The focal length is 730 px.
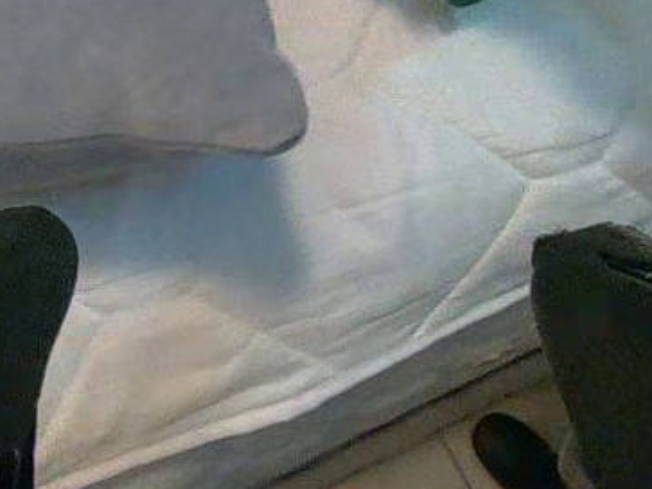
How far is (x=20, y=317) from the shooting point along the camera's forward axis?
79 mm

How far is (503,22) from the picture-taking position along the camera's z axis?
31.9 centimetres

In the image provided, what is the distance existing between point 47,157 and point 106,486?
184 millimetres

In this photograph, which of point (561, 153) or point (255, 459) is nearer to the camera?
point (561, 153)

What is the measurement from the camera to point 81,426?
28.2 centimetres

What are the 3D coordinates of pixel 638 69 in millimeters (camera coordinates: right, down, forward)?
(134, -76, 327)

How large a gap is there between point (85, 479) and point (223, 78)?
193 mm

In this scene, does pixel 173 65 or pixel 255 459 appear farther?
pixel 255 459

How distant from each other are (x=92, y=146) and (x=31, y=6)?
3.7cm

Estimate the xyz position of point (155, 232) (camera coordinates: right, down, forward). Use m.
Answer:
(-0.067, -0.004, 0.280)

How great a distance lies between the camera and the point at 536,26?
32.1cm

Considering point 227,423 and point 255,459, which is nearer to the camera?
point 227,423

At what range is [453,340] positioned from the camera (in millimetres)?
355

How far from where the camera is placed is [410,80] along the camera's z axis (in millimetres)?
307

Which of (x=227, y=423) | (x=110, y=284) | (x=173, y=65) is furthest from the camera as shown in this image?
(x=227, y=423)

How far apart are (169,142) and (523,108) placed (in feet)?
0.607

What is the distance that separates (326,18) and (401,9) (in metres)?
0.033

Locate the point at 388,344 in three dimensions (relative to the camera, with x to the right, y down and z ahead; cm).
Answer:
(2.6, 4.2, 32.0)

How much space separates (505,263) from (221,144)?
180 millimetres

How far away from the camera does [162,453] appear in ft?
0.993

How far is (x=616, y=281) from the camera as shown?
87 mm

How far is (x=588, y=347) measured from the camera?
9.1 centimetres

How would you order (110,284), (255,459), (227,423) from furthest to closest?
1. (255,459)
2. (227,423)
3. (110,284)
